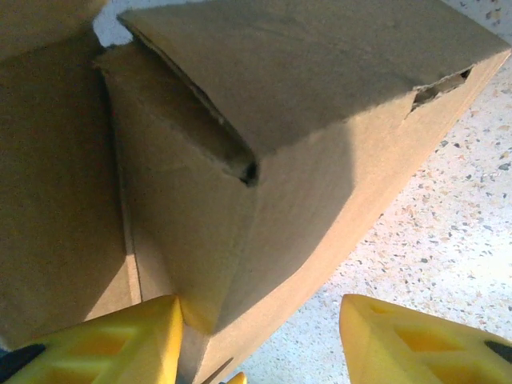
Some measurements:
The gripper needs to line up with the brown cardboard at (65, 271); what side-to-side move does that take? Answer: Left: 4.9 cm
